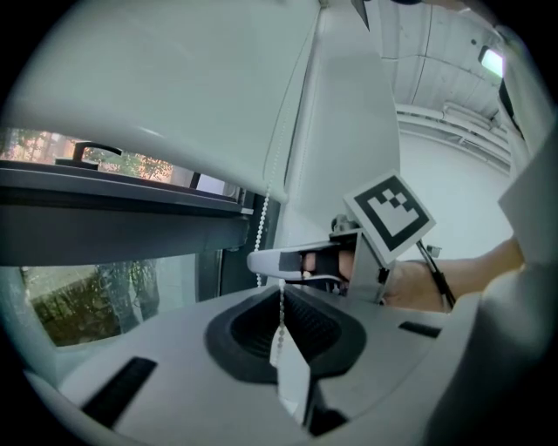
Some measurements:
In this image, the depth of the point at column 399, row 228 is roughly 76 millimetres.
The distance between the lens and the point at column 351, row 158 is 223 millimetres.
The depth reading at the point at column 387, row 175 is 94 millimetres.
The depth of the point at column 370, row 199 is 92 millimetres.
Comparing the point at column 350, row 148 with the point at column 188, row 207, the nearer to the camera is the point at column 188, row 207.
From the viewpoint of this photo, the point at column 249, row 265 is 147 millimetres away.
